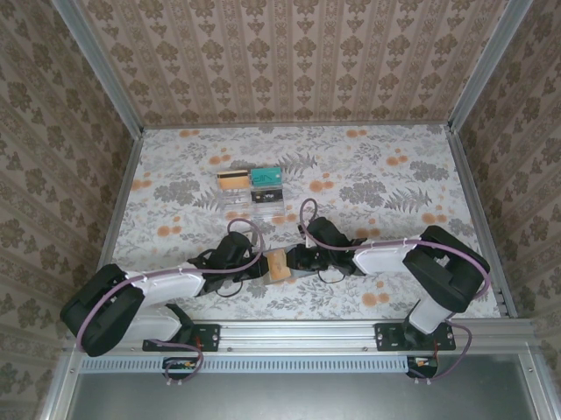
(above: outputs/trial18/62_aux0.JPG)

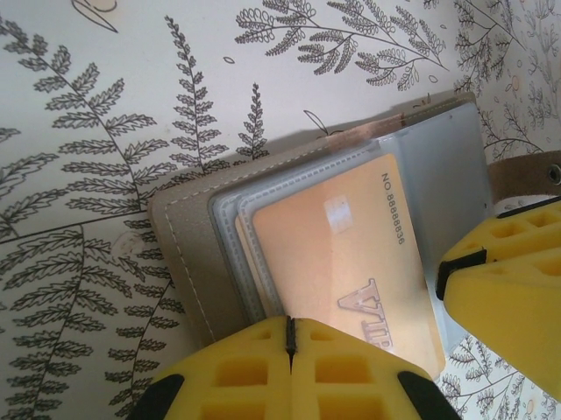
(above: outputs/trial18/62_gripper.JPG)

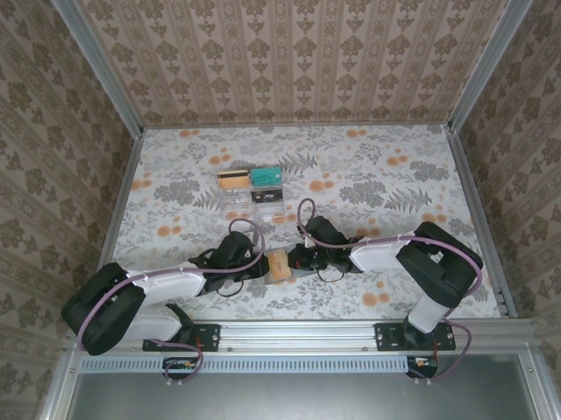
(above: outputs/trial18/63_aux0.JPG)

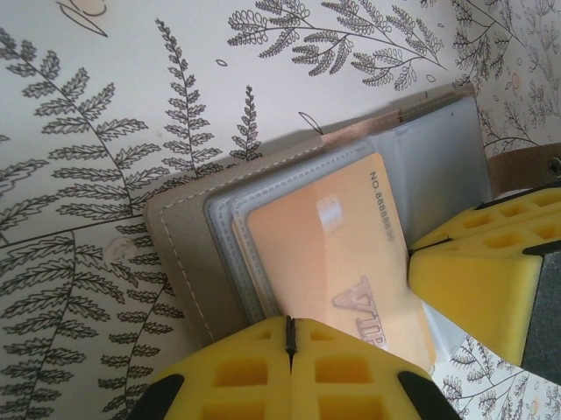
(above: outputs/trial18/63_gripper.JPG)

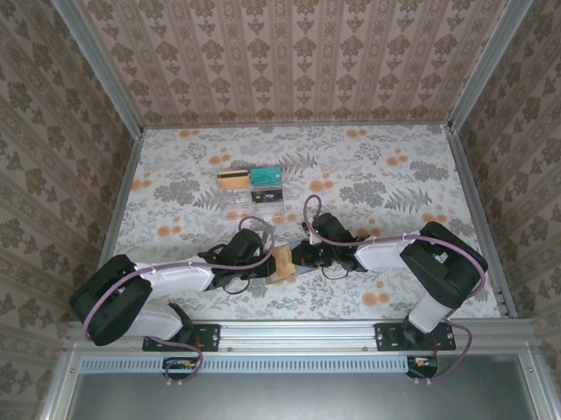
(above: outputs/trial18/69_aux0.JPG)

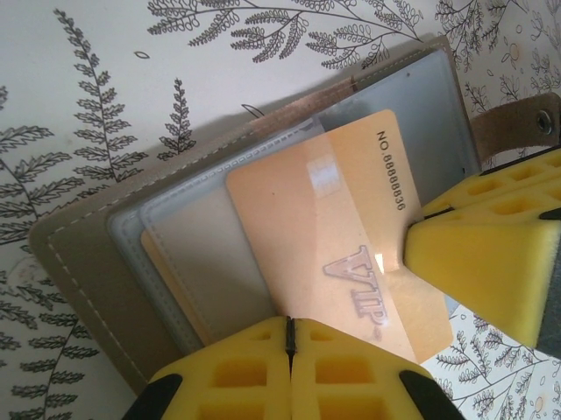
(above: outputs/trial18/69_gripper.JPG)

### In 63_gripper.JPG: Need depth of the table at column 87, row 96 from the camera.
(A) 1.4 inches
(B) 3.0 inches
(B) 3.0 inches

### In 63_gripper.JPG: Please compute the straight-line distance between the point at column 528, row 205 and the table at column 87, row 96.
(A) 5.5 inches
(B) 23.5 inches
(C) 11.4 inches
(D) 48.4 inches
(A) 5.5 inches

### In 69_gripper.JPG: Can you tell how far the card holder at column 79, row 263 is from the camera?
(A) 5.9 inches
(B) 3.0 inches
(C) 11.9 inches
(B) 3.0 inches

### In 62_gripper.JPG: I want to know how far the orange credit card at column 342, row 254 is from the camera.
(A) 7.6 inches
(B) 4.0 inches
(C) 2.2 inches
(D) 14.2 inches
(B) 4.0 inches

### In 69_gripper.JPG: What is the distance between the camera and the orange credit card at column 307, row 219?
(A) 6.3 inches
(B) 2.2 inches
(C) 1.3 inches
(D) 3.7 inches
(D) 3.7 inches

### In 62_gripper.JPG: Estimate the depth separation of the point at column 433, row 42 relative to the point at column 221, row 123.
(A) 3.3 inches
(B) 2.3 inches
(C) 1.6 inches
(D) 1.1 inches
(B) 2.3 inches

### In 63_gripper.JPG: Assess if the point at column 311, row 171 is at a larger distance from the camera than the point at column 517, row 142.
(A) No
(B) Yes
(A) No

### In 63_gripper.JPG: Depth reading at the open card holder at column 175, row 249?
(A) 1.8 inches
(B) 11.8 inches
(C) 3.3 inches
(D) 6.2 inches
(C) 3.3 inches

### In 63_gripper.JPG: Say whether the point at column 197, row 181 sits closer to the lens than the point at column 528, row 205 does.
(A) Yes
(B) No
(A) Yes

